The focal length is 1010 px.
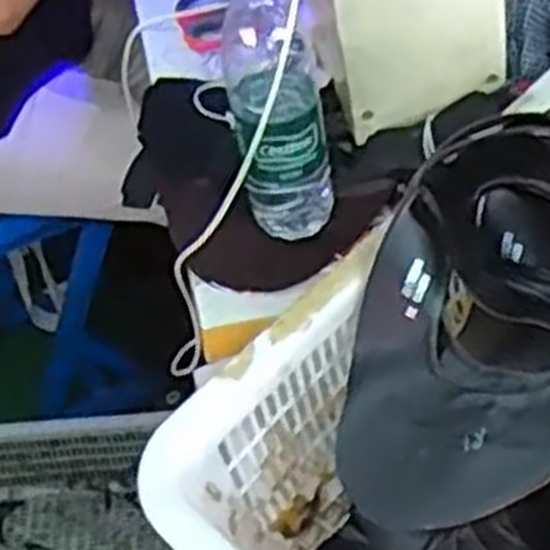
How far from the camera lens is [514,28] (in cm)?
84.6

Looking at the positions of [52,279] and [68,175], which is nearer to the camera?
[68,175]

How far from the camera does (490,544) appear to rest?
579mm

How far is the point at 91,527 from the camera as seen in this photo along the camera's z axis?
1442 mm

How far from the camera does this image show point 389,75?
0.81m

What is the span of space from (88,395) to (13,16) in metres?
0.68

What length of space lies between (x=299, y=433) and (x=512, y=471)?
154mm

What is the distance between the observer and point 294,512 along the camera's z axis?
0.61 meters

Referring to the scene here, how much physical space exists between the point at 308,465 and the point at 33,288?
1071 mm

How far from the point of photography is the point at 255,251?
2.664ft

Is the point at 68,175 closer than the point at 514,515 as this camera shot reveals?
No

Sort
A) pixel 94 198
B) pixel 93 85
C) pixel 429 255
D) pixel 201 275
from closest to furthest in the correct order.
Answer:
pixel 429 255, pixel 201 275, pixel 93 85, pixel 94 198

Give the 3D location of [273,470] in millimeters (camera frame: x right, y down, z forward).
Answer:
(-1, 114, 588)

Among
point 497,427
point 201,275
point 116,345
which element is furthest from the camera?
point 116,345

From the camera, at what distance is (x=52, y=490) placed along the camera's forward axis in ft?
4.89

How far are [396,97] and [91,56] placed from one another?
0.55 meters

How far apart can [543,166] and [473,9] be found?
0.26 m

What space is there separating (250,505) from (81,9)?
2.713 ft

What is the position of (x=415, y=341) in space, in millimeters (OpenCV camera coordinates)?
(78, 36, 556)

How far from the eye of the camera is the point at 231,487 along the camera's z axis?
0.56m

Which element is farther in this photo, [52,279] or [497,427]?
[52,279]

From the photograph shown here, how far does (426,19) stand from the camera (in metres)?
0.79

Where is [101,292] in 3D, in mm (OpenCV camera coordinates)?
(-244, 26, 1442)
